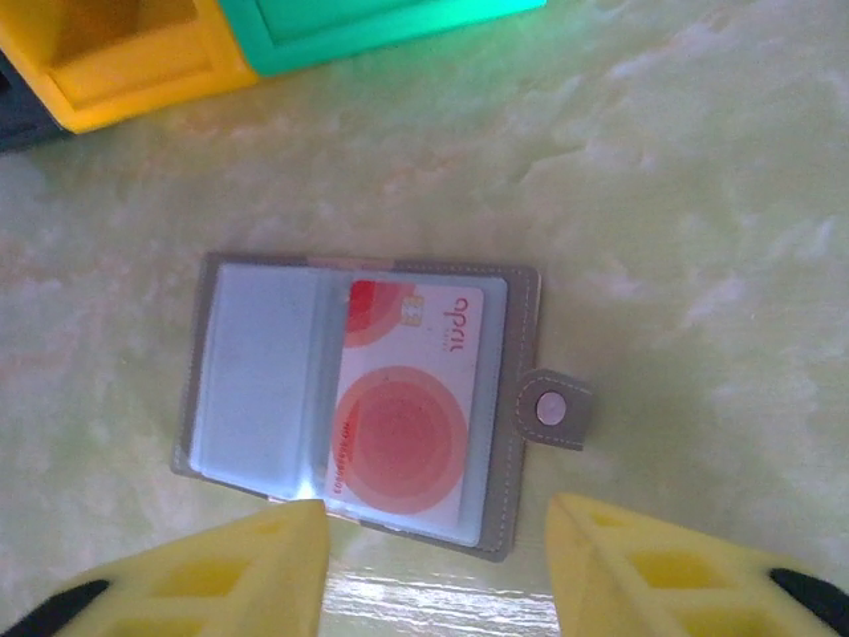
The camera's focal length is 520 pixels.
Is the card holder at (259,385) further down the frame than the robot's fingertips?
no
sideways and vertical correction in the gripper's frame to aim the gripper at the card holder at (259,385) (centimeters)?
left by 7 / down by 4
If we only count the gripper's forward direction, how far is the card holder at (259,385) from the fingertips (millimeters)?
117
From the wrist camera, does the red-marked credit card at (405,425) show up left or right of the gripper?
left
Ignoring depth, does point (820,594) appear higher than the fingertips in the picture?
no
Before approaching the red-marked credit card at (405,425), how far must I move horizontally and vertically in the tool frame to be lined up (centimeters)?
left by 1 / down by 4
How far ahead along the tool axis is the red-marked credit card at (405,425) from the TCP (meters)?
0.09
